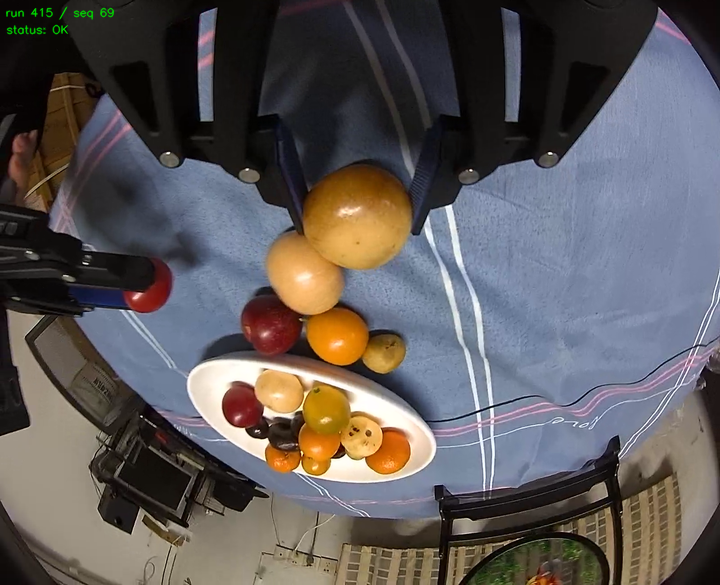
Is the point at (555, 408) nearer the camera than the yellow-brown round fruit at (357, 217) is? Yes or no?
no

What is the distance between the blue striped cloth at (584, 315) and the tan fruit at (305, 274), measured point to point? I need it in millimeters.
184 mm

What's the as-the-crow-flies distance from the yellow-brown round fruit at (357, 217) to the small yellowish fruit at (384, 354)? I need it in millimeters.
99 mm

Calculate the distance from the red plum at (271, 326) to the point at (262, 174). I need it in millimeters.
100 mm

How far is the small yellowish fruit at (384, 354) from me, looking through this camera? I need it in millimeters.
170 mm

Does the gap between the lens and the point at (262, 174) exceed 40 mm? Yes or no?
yes

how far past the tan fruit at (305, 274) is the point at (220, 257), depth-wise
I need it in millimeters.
36 mm

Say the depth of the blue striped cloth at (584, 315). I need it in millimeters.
146 mm

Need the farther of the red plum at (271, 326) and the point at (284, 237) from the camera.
the red plum at (271, 326)

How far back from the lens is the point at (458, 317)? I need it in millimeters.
160 mm

